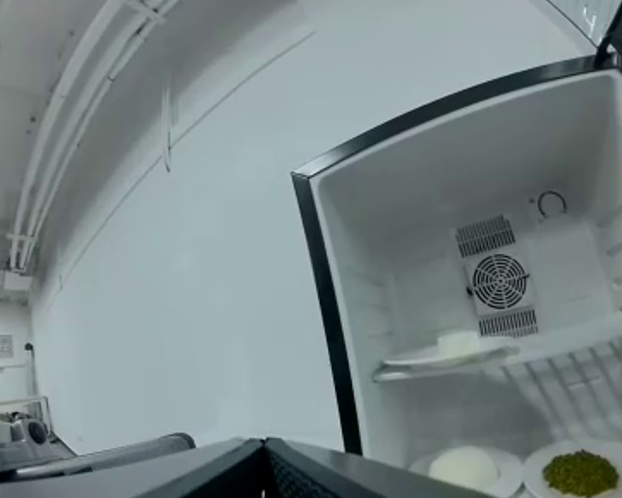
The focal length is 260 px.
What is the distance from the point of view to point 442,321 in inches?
15.53

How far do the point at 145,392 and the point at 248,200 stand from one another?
1.097 m

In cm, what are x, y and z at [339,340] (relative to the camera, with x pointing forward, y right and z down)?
(25.9, 3.1, 9.4)

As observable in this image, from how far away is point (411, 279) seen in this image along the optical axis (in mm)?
436

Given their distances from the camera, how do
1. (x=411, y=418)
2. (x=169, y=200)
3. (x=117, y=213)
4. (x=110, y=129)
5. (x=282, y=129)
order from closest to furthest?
(x=411, y=418) < (x=282, y=129) < (x=169, y=200) < (x=117, y=213) < (x=110, y=129)

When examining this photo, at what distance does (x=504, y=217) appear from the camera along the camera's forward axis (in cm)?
38.8

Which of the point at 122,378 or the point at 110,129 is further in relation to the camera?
the point at 110,129

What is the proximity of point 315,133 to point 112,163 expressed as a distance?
173.0cm

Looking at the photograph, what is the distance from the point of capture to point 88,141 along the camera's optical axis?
1948 millimetres

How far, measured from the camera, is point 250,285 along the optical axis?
0.847 metres

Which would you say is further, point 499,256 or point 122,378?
point 122,378

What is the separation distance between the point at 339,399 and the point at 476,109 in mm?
328

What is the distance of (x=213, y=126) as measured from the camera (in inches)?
44.67

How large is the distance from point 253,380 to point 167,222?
0.872 m

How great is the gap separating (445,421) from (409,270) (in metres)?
0.259

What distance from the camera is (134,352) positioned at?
1120mm

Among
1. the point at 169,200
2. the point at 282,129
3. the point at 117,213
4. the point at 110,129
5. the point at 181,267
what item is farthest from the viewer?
the point at 110,129

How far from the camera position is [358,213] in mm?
371

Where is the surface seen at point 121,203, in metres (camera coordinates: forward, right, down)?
(1.474, -1.219, -0.360)

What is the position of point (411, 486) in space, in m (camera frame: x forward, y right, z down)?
(0.054, 0.032, 0.065)

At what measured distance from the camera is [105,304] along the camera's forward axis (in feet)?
4.525

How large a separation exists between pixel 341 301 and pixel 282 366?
55.4 centimetres

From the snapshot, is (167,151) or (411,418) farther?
(167,151)
